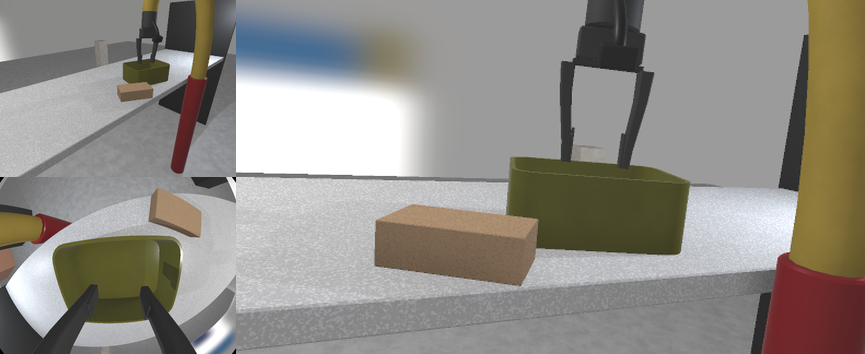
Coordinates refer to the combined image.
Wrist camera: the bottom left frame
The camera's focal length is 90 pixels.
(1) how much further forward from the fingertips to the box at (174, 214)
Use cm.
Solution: Something like 5.5 centimeters.
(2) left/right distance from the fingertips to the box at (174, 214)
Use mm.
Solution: That's 113 millimeters to the right.
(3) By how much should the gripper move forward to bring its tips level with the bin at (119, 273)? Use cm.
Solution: I'd say 8.7 centimeters.
